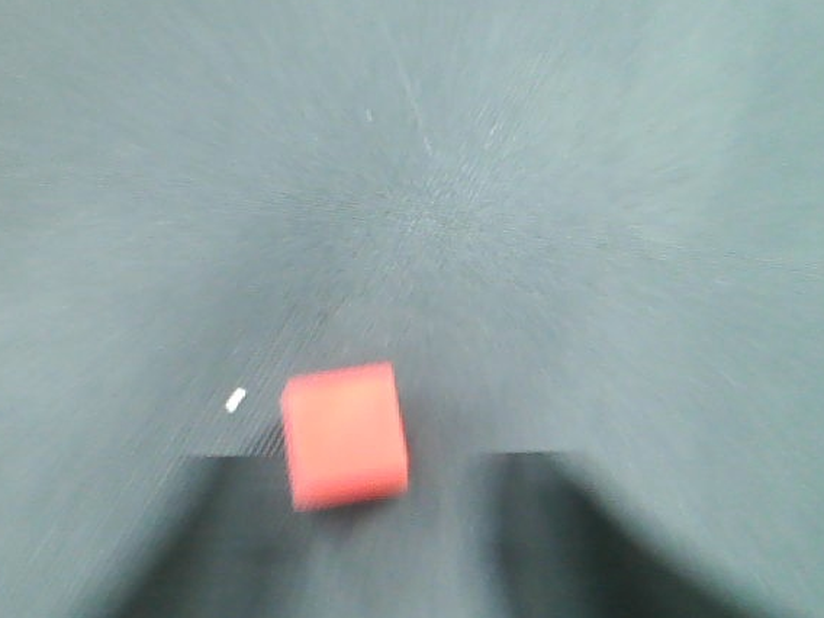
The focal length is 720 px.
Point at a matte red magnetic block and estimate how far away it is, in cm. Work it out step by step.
Pixel: (344, 435)
Edge pixels: (285, 446), (405, 427)
Size in the image = √((405 - 285)² + (446 - 427)²) = 121 px
True size ≈ 3.9 cm
Depth = focal length × true size / size in the image = 720 × 3.9 / 121 = 23.2 cm
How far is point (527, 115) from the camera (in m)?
0.318
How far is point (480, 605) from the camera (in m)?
0.243
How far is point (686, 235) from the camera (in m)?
0.296
